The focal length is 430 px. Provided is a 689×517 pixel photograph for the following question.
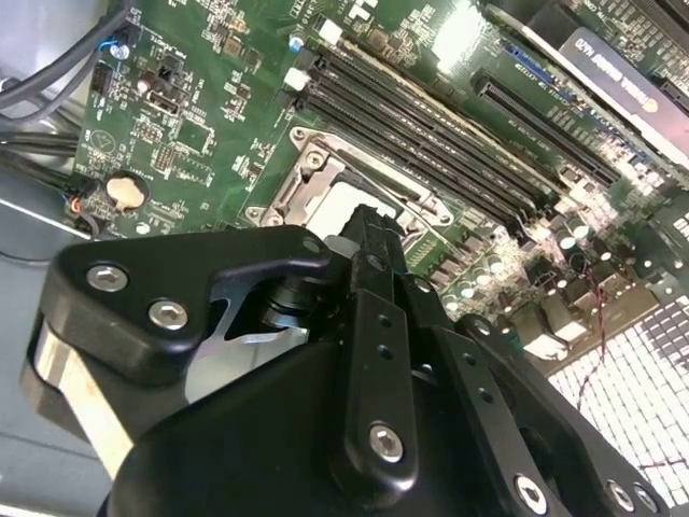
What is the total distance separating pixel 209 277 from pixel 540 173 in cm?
19.0

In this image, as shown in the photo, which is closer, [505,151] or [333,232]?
[505,151]

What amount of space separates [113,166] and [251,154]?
0.077 m

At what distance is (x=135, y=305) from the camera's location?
6.8cm

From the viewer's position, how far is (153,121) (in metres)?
0.212

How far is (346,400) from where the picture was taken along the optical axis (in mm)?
68

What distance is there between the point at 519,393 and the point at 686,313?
0.597 feet

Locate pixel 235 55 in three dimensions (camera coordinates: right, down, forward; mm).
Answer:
(-48, -89, 189)

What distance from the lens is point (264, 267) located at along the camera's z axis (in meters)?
0.095

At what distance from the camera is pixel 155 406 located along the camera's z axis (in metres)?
0.066

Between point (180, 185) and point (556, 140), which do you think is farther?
point (180, 185)

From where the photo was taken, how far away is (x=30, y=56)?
0.680ft

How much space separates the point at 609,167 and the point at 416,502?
0.679 ft

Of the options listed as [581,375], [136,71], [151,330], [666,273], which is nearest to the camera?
[151,330]

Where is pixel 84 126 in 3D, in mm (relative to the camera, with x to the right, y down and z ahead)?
(-131, -66, 215)

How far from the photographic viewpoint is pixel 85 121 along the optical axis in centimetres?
21.3

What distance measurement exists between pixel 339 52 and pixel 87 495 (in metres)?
0.210

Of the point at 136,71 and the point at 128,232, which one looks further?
the point at 128,232

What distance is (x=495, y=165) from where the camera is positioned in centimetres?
21.6

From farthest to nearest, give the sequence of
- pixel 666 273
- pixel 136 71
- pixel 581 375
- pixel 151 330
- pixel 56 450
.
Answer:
pixel 581 375 > pixel 666 273 > pixel 136 71 > pixel 56 450 > pixel 151 330

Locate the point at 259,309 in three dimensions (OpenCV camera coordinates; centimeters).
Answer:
(-2.0, 1.3, 10.5)

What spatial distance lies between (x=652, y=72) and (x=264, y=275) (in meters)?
0.200

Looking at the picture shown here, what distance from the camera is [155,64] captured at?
0.194 meters
